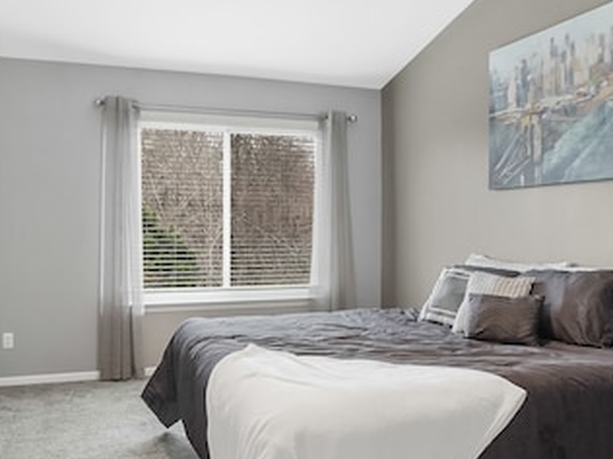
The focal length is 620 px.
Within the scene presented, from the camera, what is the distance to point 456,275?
380 cm

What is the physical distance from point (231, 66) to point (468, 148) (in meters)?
1.99

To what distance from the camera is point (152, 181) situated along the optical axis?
5.06 m

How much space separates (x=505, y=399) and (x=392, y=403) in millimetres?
472

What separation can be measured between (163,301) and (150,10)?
222 centimetres

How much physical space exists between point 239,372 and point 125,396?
2.31 metres

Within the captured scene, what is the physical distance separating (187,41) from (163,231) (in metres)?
1.52

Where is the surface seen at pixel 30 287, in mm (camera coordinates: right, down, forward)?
(-2089, 440, 4655)

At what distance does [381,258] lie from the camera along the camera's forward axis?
5658mm

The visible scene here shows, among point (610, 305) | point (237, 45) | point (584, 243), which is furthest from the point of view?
point (237, 45)

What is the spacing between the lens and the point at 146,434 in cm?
354

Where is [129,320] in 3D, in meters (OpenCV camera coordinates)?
(-1.37, 0.70, 4.76)

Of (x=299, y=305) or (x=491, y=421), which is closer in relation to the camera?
(x=491, y=421)

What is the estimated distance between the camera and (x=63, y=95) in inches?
188

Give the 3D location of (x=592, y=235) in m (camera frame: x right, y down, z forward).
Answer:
(1.59, 0.03, 3.49)

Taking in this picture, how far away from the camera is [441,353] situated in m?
2.83

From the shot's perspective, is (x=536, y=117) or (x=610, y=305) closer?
(x=610, y=305)

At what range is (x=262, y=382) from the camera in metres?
2.21

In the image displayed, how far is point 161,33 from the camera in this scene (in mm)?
4503

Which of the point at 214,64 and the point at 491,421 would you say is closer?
the point at 491,421

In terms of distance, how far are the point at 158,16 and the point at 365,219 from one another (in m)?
2.47

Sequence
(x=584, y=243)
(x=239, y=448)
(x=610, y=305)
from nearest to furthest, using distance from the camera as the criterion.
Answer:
(x=239, y=448)
(x=610, y=305)
(x=584, y=243)

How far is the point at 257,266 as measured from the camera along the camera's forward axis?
538cm
